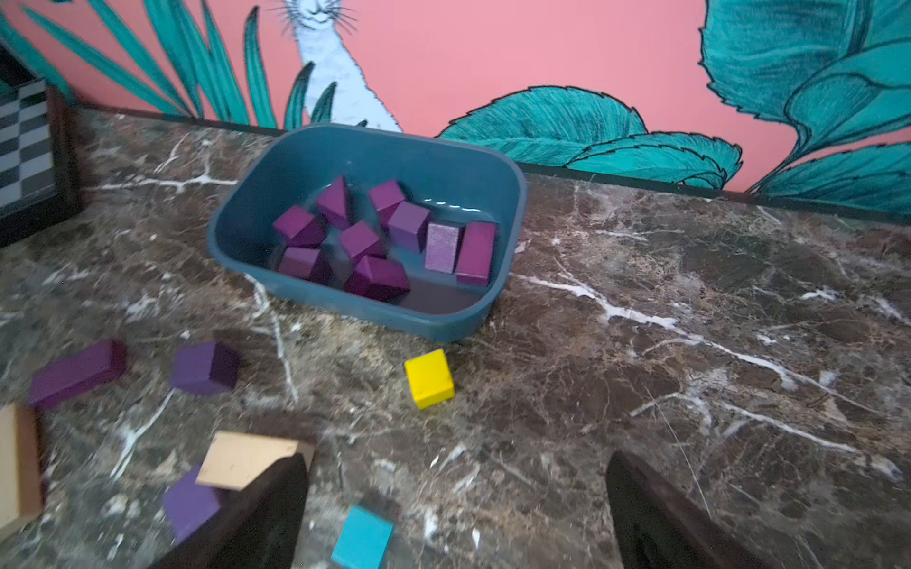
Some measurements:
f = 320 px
Along the tool axis, the yellow cube at 429,378 sits beyond the tool tip by 5 inches.
